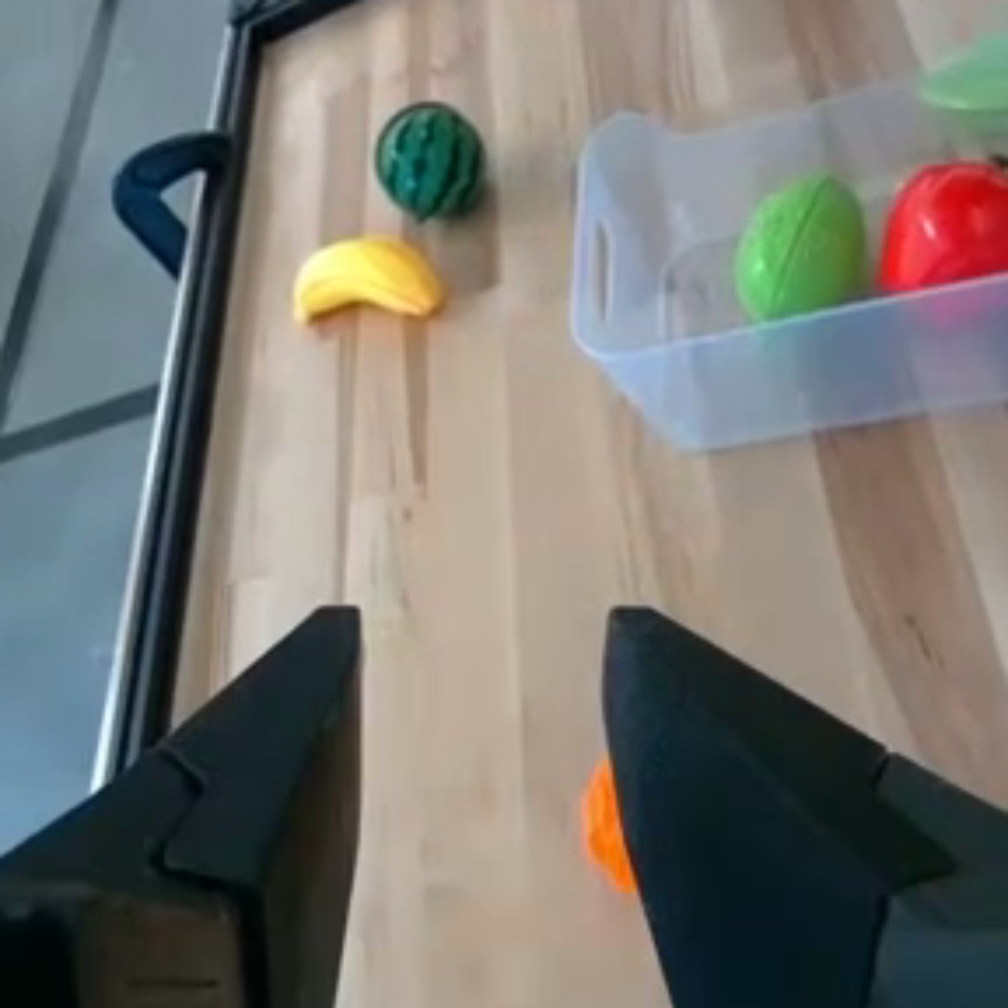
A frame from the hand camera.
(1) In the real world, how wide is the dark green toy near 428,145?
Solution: 5.9 centimeters or so.
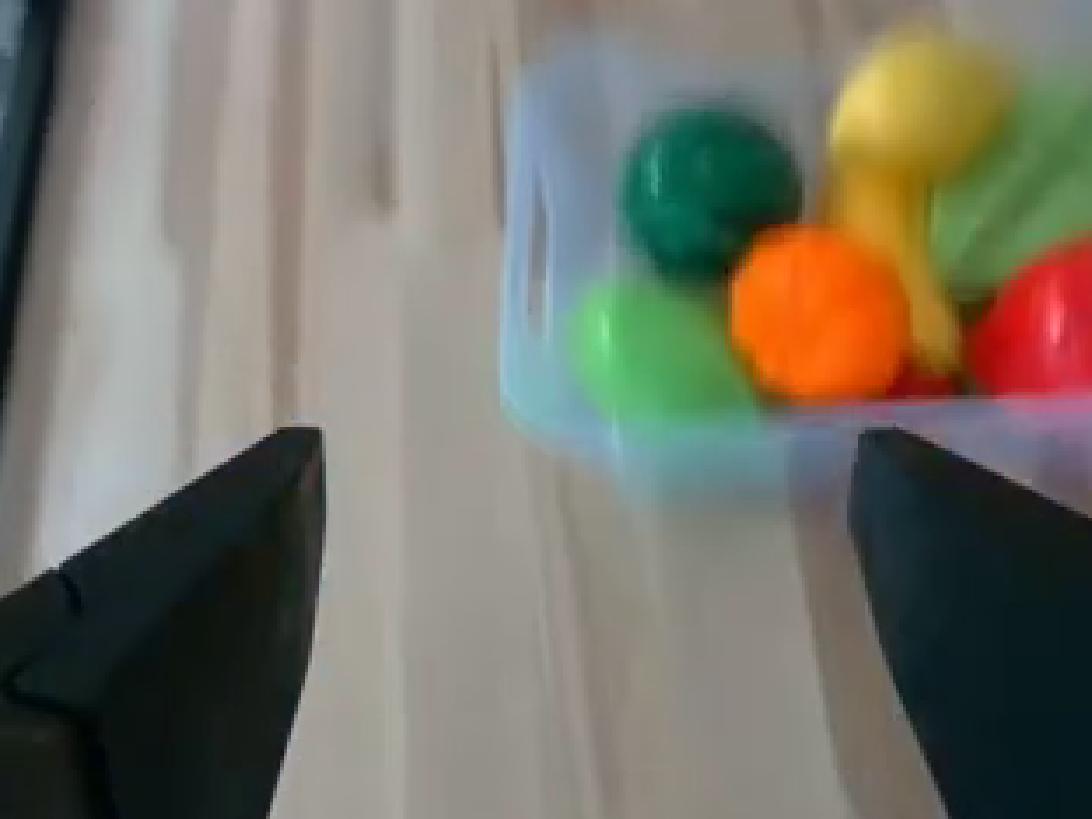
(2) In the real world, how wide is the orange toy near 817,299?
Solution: 5.0 centimeters or so.
